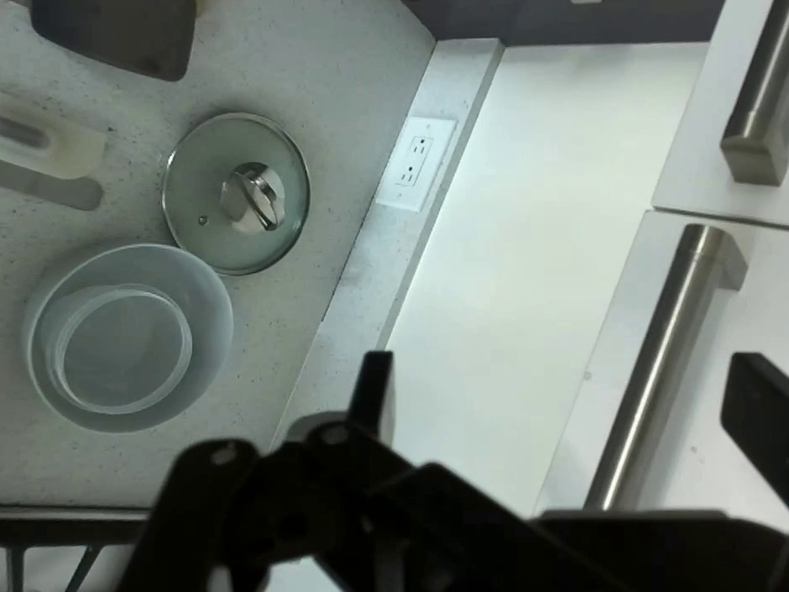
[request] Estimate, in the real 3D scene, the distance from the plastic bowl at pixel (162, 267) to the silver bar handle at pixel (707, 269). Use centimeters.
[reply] Approximately 48.8 centimeters
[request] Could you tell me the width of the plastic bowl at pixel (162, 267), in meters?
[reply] Approximately 0.183 meters
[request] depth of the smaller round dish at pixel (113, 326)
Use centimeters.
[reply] Approximately 55.1 centimeters
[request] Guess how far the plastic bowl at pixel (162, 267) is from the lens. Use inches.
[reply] Approximately 21.9 inches
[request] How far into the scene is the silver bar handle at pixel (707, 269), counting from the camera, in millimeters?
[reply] Approximately 210 millimeters
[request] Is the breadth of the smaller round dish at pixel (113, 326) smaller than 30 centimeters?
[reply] Yes
